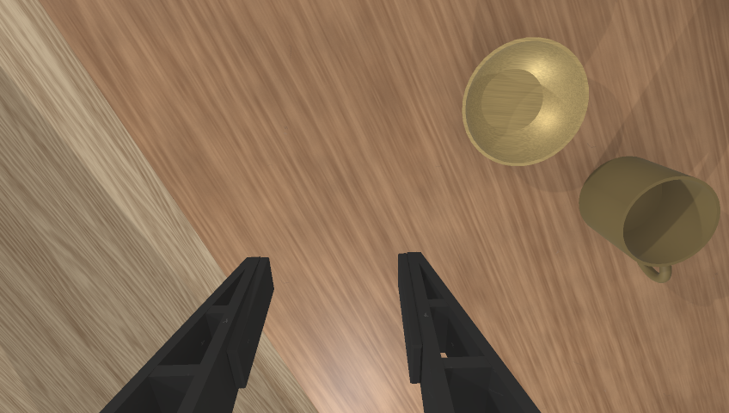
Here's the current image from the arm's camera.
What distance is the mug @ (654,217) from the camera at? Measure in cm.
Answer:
44.5 centimetres
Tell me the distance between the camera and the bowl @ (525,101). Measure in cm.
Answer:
40.8 centimetres
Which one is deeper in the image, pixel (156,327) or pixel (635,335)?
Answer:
pixel (156,327)
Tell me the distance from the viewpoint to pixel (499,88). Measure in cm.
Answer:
40.4 centimetres
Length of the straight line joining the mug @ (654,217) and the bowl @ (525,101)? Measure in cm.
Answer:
19.3 centimetres
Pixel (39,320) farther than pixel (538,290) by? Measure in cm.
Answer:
82.1 centimetres
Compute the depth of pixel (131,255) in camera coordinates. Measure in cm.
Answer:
123.1 centimetres
